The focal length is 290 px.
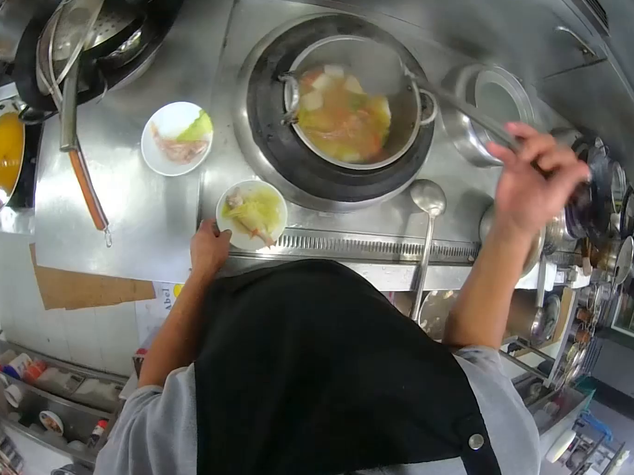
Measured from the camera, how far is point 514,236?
0.283 metres

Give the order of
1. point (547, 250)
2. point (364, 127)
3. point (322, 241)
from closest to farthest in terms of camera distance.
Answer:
1. point (364, 127)
2. point (322, 241)
3. point (547, 250)

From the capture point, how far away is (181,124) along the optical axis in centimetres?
55.7

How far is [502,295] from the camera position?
328mm

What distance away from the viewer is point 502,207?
0.972 feet

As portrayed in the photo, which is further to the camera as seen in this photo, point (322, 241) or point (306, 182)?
point (322, 241)

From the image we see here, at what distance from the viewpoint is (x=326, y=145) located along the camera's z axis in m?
0.698

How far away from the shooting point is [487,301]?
1.125 feet

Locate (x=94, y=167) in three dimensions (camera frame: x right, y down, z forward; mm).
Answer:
(-662, -212, 642)

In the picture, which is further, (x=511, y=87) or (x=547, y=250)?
(x=547, y=250)

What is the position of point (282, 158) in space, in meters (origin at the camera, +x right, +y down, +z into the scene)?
(-0.075, -0.178, 0.619)

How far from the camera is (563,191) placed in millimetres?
209

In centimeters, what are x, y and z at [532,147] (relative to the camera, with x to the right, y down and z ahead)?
(22.8, -9.5, 22.7)

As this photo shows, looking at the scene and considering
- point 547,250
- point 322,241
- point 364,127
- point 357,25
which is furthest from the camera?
point 547,250

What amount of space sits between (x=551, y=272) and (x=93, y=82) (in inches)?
64.97

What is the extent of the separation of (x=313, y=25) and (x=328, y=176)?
0.386 m

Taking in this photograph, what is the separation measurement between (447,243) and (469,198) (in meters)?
0.185

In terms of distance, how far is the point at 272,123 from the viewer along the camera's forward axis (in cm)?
58.1

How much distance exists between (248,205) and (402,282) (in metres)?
0.478

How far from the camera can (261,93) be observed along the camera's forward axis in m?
0.565

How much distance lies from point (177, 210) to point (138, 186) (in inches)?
5.35

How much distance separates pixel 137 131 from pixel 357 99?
2.013 feet
